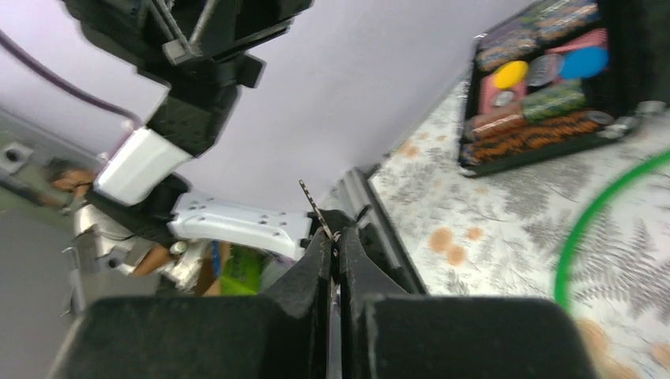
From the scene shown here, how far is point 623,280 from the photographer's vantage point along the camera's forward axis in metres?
0.310

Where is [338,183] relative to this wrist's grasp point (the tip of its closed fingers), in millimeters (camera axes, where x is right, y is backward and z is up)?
(2, -685, 42)

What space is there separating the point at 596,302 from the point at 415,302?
14.90 inches

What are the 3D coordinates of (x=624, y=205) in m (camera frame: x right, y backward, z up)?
(0.287, -0.338, -0.012)

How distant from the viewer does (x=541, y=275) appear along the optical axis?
1.203 feet

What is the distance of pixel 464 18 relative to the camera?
679 mm

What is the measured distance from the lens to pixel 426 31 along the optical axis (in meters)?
0.680

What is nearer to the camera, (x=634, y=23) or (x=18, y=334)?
(x=634, y=23)

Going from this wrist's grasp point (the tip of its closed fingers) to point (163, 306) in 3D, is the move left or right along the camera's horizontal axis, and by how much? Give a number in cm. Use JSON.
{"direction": "left", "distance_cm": 1.7}

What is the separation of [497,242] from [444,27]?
470mm

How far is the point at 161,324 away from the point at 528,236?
17.36 inches

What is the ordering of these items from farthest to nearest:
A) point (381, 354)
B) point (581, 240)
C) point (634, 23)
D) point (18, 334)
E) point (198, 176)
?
point (18, 334) → point (198, 176) → point (634, 23) → point (581, 240) → point (381, 354)

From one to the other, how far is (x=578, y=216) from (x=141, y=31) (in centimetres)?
44.2

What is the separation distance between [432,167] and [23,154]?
0.756m

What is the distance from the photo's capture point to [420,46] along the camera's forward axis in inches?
27.34

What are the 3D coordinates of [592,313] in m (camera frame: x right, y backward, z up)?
(0.237, -0.315, -0.112)

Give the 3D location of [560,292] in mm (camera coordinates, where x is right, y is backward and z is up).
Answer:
(225, -342, -100)

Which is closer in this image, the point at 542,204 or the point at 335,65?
the point at 542,204

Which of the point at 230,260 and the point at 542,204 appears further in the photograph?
the point at 230,260

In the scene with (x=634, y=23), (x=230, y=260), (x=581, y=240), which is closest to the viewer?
(x=581, y=240)

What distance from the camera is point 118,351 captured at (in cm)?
3.1

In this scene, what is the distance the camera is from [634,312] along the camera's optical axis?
0.293 meters

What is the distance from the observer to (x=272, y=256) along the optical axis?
2.962 feet

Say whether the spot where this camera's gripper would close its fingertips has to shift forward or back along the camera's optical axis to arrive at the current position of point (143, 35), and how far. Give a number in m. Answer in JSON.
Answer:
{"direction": "forward", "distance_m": 0.094}

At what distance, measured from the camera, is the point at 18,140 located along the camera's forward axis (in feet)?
2.082

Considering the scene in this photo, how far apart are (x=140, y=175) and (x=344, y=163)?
0.494 meters

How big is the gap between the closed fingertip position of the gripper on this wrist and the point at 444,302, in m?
0.116
